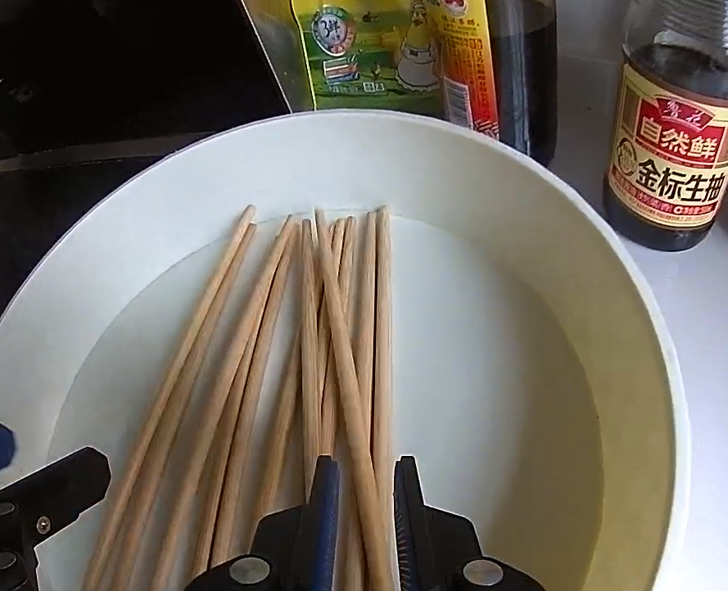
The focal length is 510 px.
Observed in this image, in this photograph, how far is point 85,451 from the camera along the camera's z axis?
0.445ft

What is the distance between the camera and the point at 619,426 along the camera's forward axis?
0.150 metres

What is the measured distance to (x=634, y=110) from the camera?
18.6cm

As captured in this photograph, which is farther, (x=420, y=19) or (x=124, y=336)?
(x=420, y=19)

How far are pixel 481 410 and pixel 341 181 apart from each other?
5.08 inches

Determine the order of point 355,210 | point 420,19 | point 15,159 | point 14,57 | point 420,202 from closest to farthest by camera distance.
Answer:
point 420,202 → point 355,210 → point 420,19 → point 14,57 → point 15,159

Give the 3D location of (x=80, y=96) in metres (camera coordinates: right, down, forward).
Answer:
(-0.255, -0.189, 0.382)

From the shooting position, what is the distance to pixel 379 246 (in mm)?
236

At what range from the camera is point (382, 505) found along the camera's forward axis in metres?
0.169

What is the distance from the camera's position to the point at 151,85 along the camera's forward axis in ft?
1.128

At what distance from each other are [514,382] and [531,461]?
32 millimetres

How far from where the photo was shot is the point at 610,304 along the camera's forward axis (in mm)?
152

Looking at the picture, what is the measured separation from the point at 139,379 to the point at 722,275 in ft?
1.002

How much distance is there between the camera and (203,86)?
332 millimetres

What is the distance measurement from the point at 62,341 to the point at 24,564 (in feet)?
0.590

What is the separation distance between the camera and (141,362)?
237 mm

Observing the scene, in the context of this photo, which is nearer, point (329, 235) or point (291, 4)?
point (329, 235)

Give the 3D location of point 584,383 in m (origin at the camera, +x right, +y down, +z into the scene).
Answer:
(0.085, 0.032, 0.179)

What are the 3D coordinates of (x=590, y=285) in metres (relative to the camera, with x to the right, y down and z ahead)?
(0.079, -0.005, 0.163)

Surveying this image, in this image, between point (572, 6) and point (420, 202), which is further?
point (572, 6)

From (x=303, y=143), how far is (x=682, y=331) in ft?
0.662

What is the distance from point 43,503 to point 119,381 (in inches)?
5.05

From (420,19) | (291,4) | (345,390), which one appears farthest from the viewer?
(291,4)
